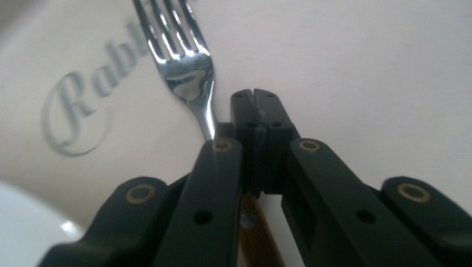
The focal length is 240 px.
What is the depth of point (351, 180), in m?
0.064
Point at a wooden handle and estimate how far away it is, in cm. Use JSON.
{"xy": [259, 248], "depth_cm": 9.3}
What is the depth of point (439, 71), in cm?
11.7
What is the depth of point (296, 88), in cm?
11.2
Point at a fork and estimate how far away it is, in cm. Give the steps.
Position in the image: (183, 58)
Edge pixels: (162, 74), (209, 54)
Apparent size = sqrt((209 - 162)^2 + (74 - 54)^2) = 51 px
Physical size ≈ 2.3 cm
Depth = focal length * physical size / apparent size = 240 * 2.3 / 51 = 10.8 cm
